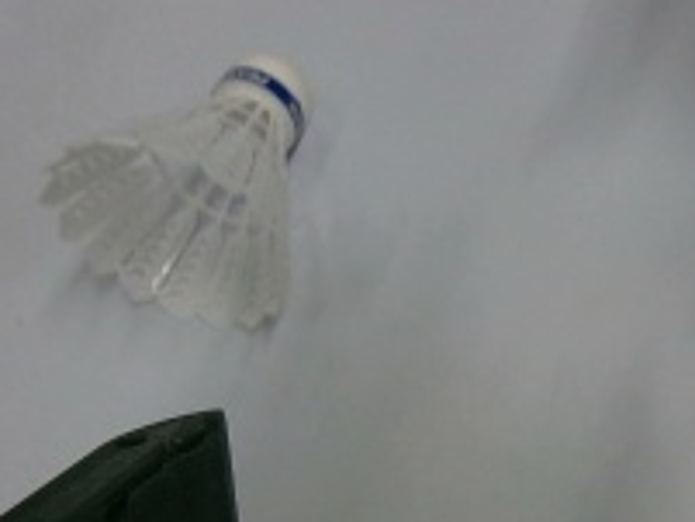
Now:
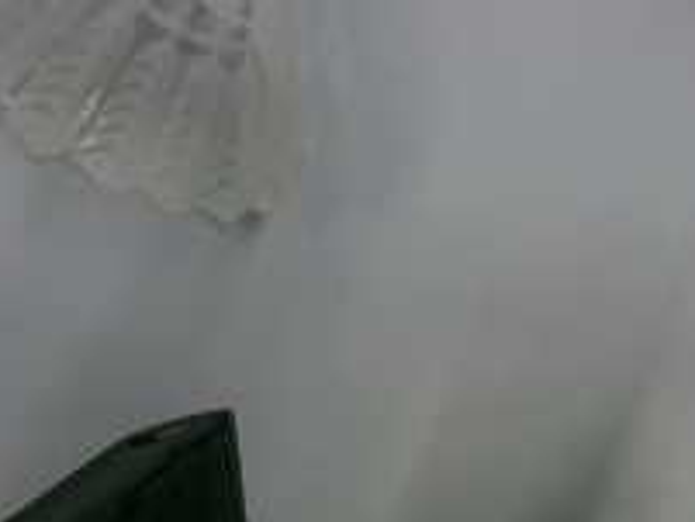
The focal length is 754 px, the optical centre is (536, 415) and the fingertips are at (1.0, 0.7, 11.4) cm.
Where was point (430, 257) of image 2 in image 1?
[390, 335]
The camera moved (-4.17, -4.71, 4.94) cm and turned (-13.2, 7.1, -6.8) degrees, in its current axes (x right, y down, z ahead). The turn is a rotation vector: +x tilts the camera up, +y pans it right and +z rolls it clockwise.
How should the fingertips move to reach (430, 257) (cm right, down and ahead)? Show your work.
Same point in image 1: (390, 335)
Lens distortion: small
With the camera's turn undone = (390, 335) rotated by (13.2, -7.1, 6.8) degrees = (301, 121)
Disparity in y = 121 - 257 = -136 px
Pixels from centre = 121 - 415 = -294 px
Depth = (focal length × move down - pixels from centre × move ahead) / disparity = (754 × (-4.71) - (-294) × 4.94) / (-136) = (-3551.34 - (-1452.36)) / (-136) = -2098.98 / (-136) = 15.4 cm
Right of the camera = (x - centre x) × depth / focal length = (430 - 536) × 15.4 / 754 = -2.2 cm
Down from the camera = (y - centre y) × depth / focal length = (257 - 415) × 15.4 / 754 = -3.2 cm
From the fingertips = (right, down, depth) - fingertips = (-2.2, -3.2, 15.4) - (1.0, 0.7, 11.4) = (-3.2, -3.9, 4.0) cm
Between the fingers? no
